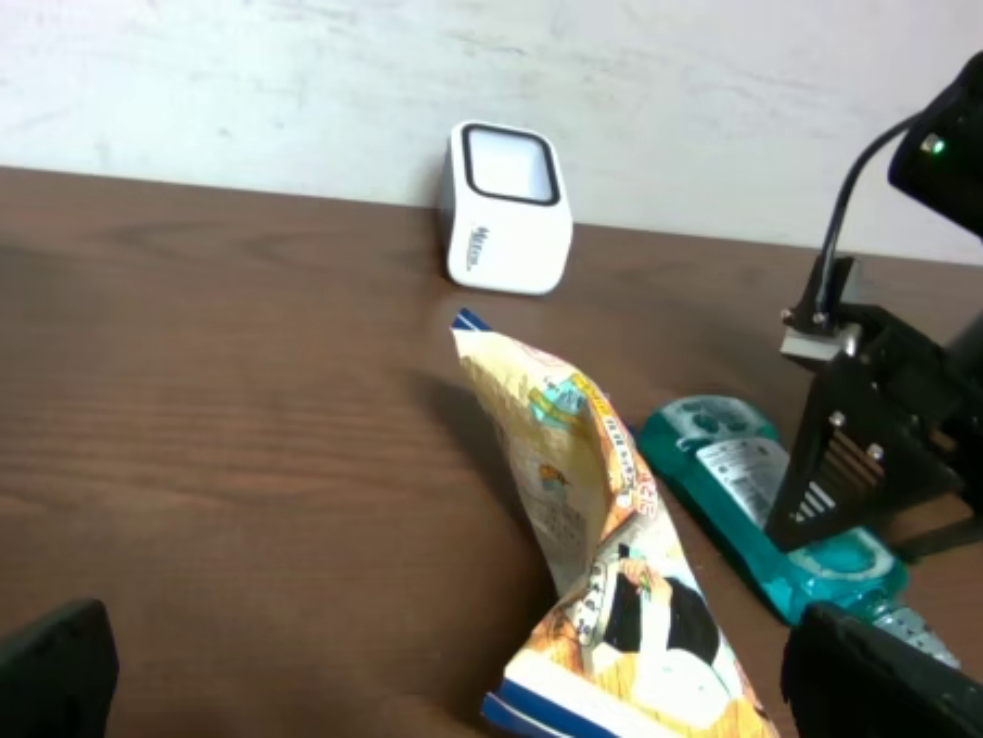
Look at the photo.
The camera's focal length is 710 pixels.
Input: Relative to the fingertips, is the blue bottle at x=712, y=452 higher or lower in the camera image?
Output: higher
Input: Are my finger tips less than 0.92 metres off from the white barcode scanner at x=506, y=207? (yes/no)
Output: yes
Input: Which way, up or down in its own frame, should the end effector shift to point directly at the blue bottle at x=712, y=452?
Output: down
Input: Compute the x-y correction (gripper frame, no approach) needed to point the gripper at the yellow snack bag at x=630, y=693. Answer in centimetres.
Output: right 6 centimetres / down 10 centimetres
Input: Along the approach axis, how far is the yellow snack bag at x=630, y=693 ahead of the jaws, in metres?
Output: 0.08 metres
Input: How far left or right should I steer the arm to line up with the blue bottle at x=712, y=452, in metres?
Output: right 0.14 metres
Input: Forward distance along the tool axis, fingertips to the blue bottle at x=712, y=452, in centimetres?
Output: 24 centimetres
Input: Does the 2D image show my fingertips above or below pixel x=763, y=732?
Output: above
